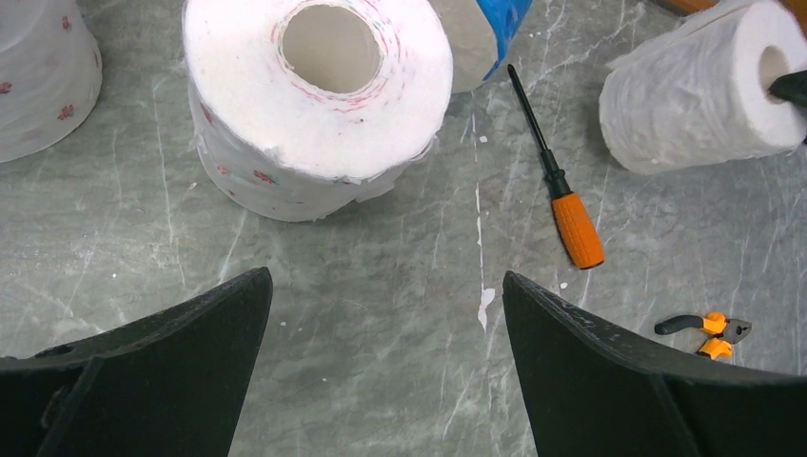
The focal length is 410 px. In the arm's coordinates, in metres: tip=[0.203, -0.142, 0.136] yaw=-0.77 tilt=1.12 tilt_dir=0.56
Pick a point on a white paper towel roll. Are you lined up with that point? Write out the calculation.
White paper towel roll: at (49, 47)
Going straight down, the gripper lands at: (303, 288)
Offset right in the image ≈ -0.124 m
Offset up in the image ≈ 0.092 m
Image right, in the arm's axes = (cos(yaw), sin(yaw)) = (cos(-0.77), sin(-0.77)) = (0.718, -0.696)
Image up, in the arm's axes = (-sin(yaw), cos(yaw)) = (0.696, 0.718)
Move = offset right × image right + offset up × image up = -0.124 × (0.718, -0.696) + 0.092 × (0.696, 0.718) = (-0.025, 0.152) m
Goal = tip + move = (0.203, -0.142) + (-0.025, 0.152) = (0.178, 0.010) m
Distance to move = √((-0.025)² + 0.152²) = 0.154 m
Lined up (within 0.02 m)? 0.154 ≥ 0.02, so no
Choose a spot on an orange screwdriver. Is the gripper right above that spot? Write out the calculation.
Orange screwdriver: at (576, 226)
Going straight down, the gripper lands at: (303, 288)
Offset right in the image ≈ 0.215 m
Offset up in the image ≈ 0.057 m
Image right, in the arm's axes = (cos(yaw), sin(yaw)) = (cos(-0.77), sin(-0.77)) = (0.718, -0.696)
Image up, in the arm's axes = (-sin(yaw), cos(yaw)) = (0.696, 0.718)
Move = offset right × image right + offset up × image up = 0.215 × (0.718, -0.696) + 0.057 × (0.696, 0.718) = (0.194, -0.109) m
Goal = tip + move = (0.203, -0.142) + (0.194, -0.109) = (0.397, -0.251) m
Distance to move = √(0.194² + (-0.109)²) = 0.223 m
Lined up (within 0.02 m)? 0.223 ≥ 0.02, so no
